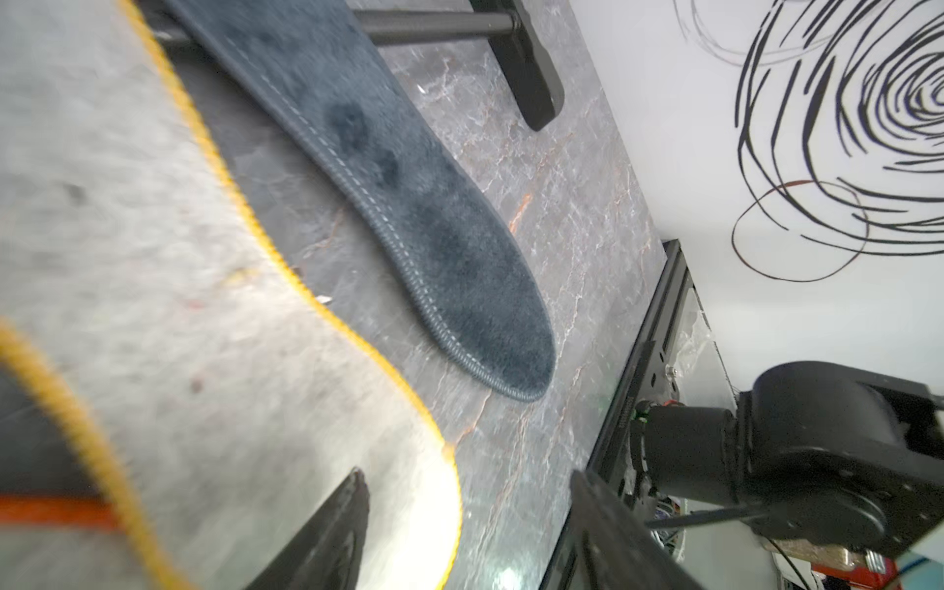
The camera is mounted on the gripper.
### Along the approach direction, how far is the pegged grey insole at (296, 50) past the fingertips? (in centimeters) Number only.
7.6

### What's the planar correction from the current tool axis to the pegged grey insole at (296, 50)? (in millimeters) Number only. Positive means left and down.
[+60, -109]

